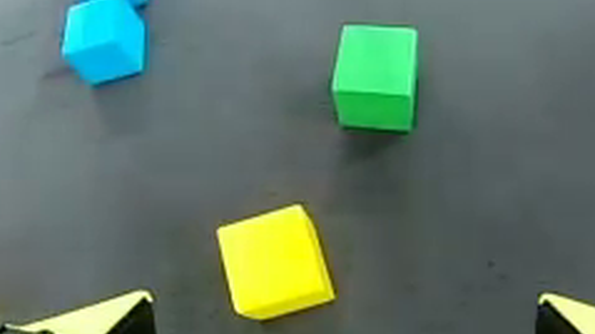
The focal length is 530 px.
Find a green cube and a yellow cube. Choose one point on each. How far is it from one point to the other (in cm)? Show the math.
Green cube: pixel (372, 85), depth: about 19.1 cm
Yellow cube: pixel (277, 272), depth: about 16.3 cm
Offset across the image: about 6.9 cm
Depth offset = 19.1 - 16.3 = 2.8 cm
Distance = sqrt(offset across the image^2 + depth offset^2) = sqrt(6.9^2 + 2.8^2) = 7.4 cm
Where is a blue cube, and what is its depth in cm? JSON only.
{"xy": [105, 36], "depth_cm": 22.1}
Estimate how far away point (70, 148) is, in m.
0.23
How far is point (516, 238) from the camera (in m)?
0.19
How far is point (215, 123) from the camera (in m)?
0.23
